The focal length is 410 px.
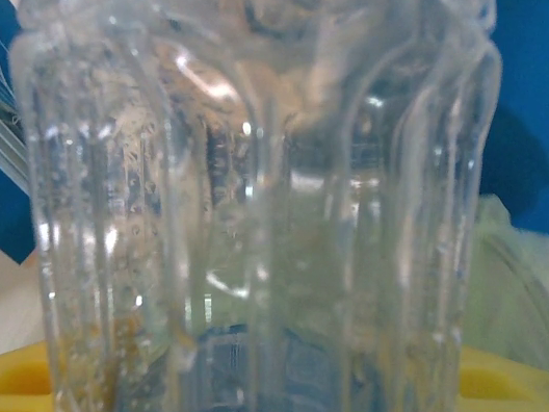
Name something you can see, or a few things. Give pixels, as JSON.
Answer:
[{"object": "clear plastic bottle", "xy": [254, 205]}]

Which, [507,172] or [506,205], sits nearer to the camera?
[507,172]

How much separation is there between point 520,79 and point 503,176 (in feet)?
0.284

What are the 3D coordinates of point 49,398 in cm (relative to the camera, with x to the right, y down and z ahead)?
(-3.4, 2.9, 5.9)

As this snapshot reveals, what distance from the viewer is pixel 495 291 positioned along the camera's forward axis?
231 mm

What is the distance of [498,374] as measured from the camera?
0.070 metres

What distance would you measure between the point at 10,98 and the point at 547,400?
67.7cm

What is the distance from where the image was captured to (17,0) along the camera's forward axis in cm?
40.1

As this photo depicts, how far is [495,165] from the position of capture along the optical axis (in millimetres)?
323

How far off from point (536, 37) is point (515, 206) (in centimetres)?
14.5

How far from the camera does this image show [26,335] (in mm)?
722

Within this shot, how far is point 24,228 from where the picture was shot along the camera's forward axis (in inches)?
27.77

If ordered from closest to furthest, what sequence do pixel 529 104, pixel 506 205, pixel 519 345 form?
pixel 519 345 < pixel 529 104 < pixel 506 205

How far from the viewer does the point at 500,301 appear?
22.7cm

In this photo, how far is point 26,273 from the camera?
71.4 centimetres

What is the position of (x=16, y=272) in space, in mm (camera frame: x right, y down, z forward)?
(-459, 118, 699)
